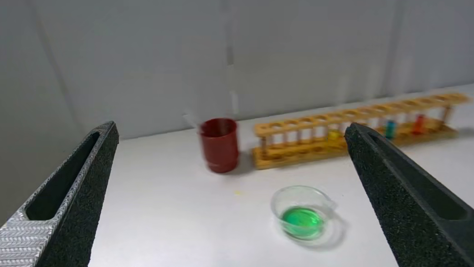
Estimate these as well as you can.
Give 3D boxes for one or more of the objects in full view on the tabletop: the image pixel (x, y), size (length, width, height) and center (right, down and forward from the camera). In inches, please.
1. clear glass bowl: [304, 212], [4.1, 3.7, 1.0], [4.2, 4.6, 18.8] in

